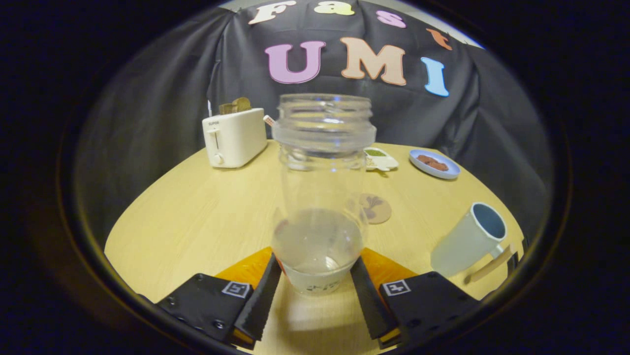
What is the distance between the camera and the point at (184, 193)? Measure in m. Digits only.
0.286
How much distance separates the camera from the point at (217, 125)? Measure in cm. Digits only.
31.4
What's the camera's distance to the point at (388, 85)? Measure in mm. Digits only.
617
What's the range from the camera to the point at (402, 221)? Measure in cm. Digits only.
23.8
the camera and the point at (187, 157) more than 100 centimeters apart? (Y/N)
N
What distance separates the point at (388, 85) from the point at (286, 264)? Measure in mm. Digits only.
903
